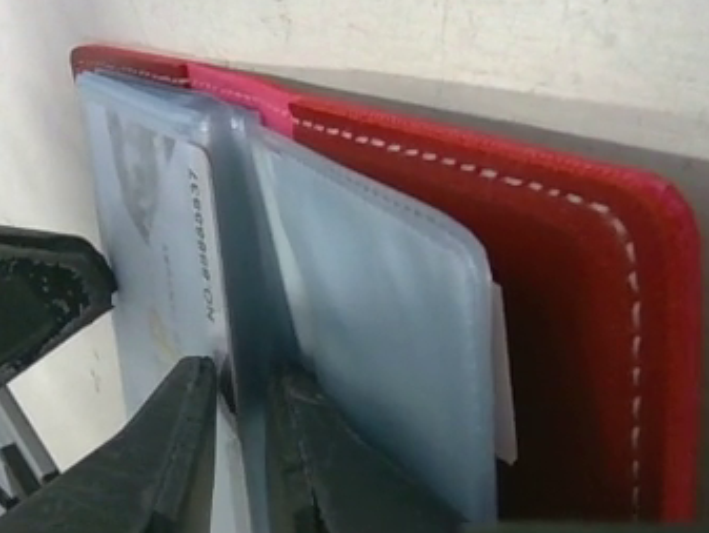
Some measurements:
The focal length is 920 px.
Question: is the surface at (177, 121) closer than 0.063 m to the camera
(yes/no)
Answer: No.

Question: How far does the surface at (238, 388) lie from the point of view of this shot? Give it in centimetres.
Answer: 14.5 cm.

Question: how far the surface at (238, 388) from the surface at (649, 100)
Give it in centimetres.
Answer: 8.5 cm.

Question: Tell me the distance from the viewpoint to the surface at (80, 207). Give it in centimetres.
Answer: 24.2 cm.

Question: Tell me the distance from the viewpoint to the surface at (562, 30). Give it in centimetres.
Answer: 8.5 cm.

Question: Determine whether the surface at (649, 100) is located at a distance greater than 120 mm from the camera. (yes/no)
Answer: No.

